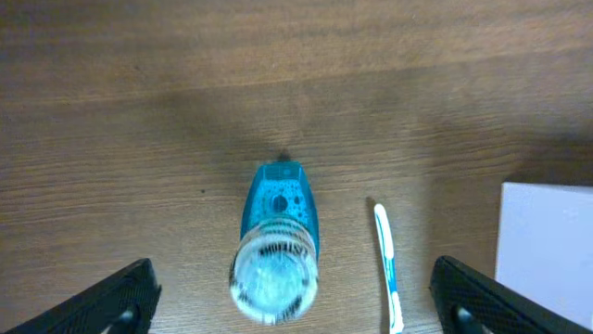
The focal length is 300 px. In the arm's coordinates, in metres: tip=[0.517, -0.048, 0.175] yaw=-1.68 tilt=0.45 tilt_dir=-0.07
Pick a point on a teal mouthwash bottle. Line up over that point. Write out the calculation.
Teal mouthwash bottle: at (279, 242)
Spot straight below the gripper: (295, 268)
Offset right in the image ≈ -0.006 m
Offset up in the image ≈ 0.008 m
Image right, in the arm's axes = (cos(yaw), sin(yaw)) = (cos(-1.68), sin(-1.68)) = (-0.109, -0.994)
Image up, in the arm's axes = (-sin(yaw), cos(yaw)) = (0.994, -0.109)
Move = offset right * image right + offset up * image up = -0.006 * (-0.109, -0.994) + 0.008 * (0.994, -0.109) = (0.009, 0.005) m
Target = tip + move = (0.517, -0.048) + (0.009, 0.005) = (0.526, -0.043) m
Length of the move = sqrt(0.009^2 + 0.005^2) = 0.010 m
Lined up already (within 0.02 m)? 0.010 < 0.02, so yes
